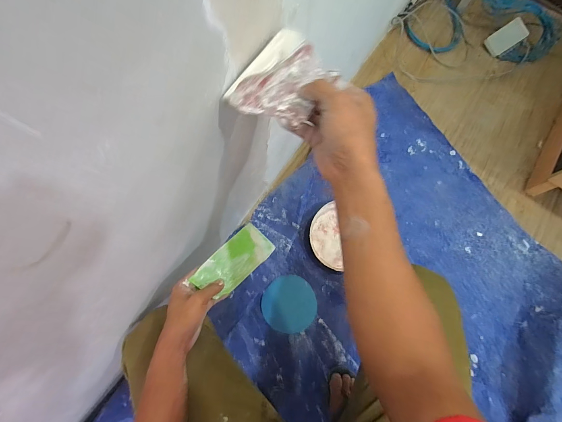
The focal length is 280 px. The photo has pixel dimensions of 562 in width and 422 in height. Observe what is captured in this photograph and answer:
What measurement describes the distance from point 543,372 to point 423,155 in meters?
0.65

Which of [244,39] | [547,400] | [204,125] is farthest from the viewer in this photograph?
[547,400]

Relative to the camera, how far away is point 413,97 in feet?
3.44

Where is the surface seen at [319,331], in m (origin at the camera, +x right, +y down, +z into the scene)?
(0.105, 0.326, 0.775)

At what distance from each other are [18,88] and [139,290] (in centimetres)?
37.9

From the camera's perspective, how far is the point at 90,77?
0.19 metres

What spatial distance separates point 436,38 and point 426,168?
1.864ft

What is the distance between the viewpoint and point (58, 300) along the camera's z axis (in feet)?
0.95

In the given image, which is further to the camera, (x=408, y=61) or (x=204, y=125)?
(x=408, y=61)

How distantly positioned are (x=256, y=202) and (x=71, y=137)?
67.2 cm

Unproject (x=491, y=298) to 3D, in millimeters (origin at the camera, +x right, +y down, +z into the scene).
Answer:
(608, 251, 832)

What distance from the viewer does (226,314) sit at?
2.368 ft

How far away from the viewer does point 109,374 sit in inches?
22.29

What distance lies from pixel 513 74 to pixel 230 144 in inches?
48.00

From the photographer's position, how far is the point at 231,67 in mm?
330

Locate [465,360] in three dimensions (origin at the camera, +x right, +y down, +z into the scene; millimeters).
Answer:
(322, 260, 504)

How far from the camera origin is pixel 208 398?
449 mm

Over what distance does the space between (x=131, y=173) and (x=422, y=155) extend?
0.93 meters

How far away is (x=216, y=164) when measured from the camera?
18.00 inches

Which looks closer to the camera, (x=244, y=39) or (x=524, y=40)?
(x=244, y=39)

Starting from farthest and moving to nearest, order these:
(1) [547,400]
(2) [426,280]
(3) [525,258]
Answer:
(3) [525,258] → (1) [547,400] → (2) [426,280]

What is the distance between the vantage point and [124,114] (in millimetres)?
232
